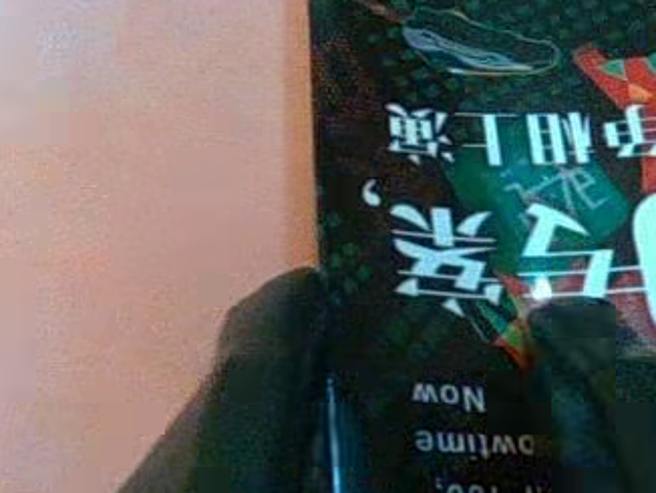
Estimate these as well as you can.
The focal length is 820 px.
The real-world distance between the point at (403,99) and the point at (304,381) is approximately 55 millimeters.
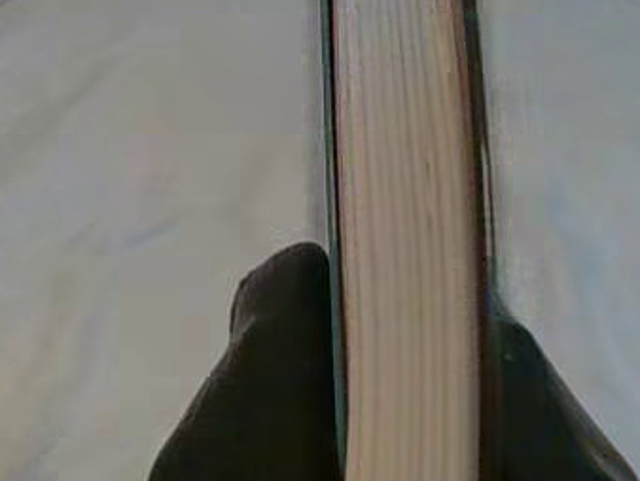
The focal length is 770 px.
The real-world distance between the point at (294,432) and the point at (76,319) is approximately 348 millimeters.
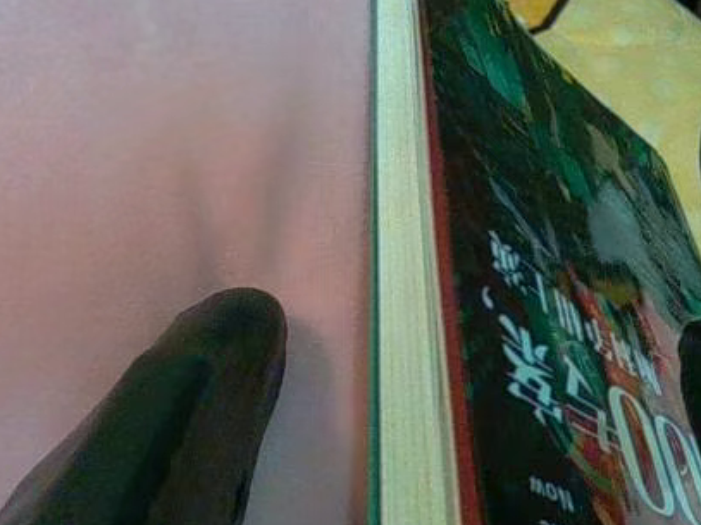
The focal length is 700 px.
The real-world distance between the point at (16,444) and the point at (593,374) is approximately 87 millimeters.
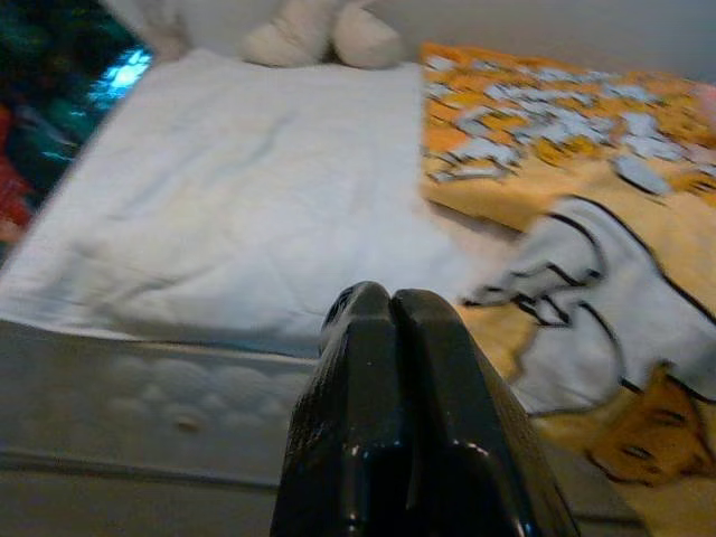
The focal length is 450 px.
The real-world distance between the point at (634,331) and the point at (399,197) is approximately 307 millimeters.
